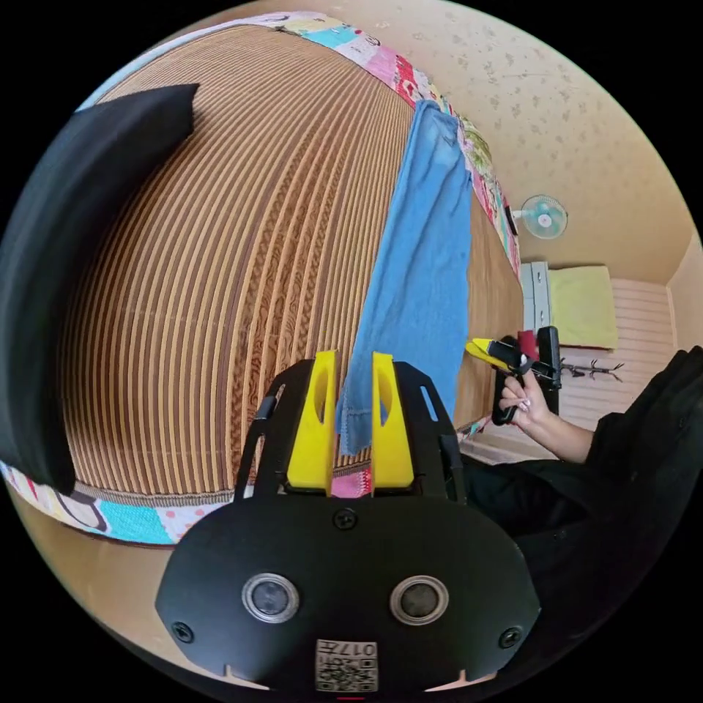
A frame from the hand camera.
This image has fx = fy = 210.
<question>In this picture, how far from the camera is point 357,362?</question>
<answer>20.7 centimeters</answer>
<question>Give me the depth of point 389,245.</question>
<answer>22.5 centimeters</answer>
<question>Less than 45 centimeters from the camera: is that where point 385,269 is?</question>
<answer>Yes</answer>
<question>Could you estimate how far point 247,197 is from the camera?</question>
<answer>12.5 centimeters</answer>
<question>Identify the one closer to the camera: point 315,195 or point 496,261.</question>
<answer>Point 315,195</answer>
